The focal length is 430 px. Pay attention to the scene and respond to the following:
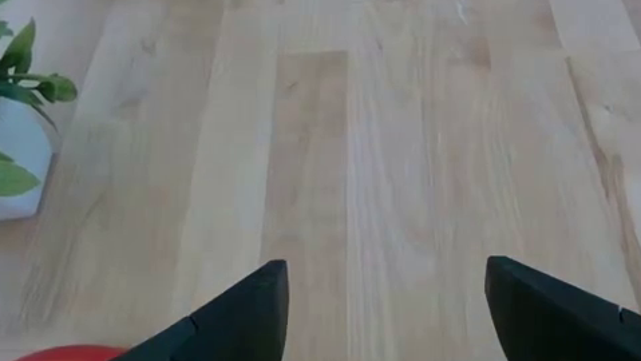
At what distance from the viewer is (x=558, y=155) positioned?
23.5cm

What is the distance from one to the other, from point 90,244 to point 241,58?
0.153m

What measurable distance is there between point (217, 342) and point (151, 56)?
298mm

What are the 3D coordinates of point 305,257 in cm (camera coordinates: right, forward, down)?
(-0.7, 23.0, 4.1)

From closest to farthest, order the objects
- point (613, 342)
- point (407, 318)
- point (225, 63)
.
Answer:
point (613, 342) < point (407, 318) < point (225, 63)

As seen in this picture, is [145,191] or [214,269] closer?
[214,269]

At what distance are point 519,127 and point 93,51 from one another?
0.995 ft

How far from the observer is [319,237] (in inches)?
9.22

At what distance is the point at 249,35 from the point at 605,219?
0.254 metres

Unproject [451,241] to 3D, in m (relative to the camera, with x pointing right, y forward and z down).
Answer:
(0.069, 0.222, 0.032)

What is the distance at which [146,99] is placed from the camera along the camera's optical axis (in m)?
0.301

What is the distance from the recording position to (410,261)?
8.66 inches

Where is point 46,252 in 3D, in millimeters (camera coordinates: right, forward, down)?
(-158, 256, 42)

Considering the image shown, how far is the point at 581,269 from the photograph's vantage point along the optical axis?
20.4 centimetres

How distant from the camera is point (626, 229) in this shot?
8.27 inches

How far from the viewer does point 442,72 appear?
10.82 inches

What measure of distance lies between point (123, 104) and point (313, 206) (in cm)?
15.6

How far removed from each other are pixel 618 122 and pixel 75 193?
325mm

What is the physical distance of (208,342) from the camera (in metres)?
0.065

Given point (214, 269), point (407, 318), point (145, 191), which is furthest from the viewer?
point (145, 191)

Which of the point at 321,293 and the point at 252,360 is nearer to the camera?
the point at 252,360

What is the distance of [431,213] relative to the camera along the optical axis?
0.231 meters
